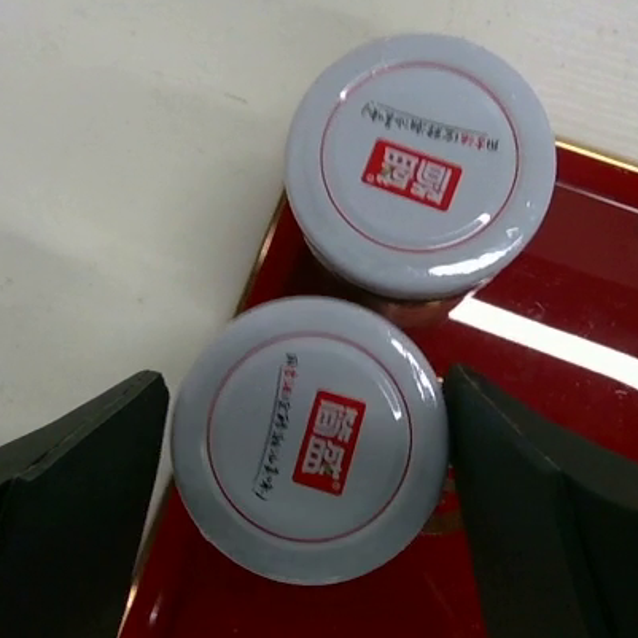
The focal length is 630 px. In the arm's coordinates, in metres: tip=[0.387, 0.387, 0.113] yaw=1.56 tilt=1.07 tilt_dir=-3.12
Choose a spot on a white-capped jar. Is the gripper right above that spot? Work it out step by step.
White-capped jar: pixel (309, 443)
Going straight down, the gripper lands at: (303, 382)
Offset right in the image: about 0.002 m
Offset up in the image: about -0.013 m
Image right, in the arm's axes = (cos(yaw), sin(yaw)) = (cos(1.56), sin(1.56)) = (0.011, 1.000)
Image up, in the arm's axes = (-sin(yaw), cos(yaw)) = (-1.000, 0.011)
Move = offset right * image right + offset up * image up = 0.002 * (0.011, 1.000) + (-0.013) * (-1.000, 0.011) = (0.013, 0.002) m
Target = tip + move = (0.387, 0.387) + (0.013, 0.002) = (0.400, 0.389) m
Length of the move = sqrt(0.013^2 + 0.002^2) = 0.013 m
Lined up (within 0.02 m)? 0.013 < 0.02, so yes
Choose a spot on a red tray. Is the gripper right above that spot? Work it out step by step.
Red tray: pixel (619, 326)
Going straight down, the gripper lands at: (303, 382)
Offset right in the image: about 0.107 m
Offset up in the image: about 0.023 m
Image right, in the arm's axes = (cos(yaw), sin(yaw)) = (cos(1.56), sin(1.56)) = (0.011, 1.000)
Image up, in the arm's axes = (-sin(yaw), cos(yaw)) = (-1.000, 0.011)
Move = offset right * image right + offset up * image up = 0.107 * (0.011, 1.000) + 0.023 * (-1.000, 0.011) = (-0.022, 0.107) m
Target = tip + move = (0.387, 0.387) + (-0.022, 0.107) = (0.365, 0.494) m
Length of the move = sqrt((-0.022)^2 + 0.107^2) = 0.109 m
Lined up (within 0.02 m)? 0.109 >= 0.02, so no
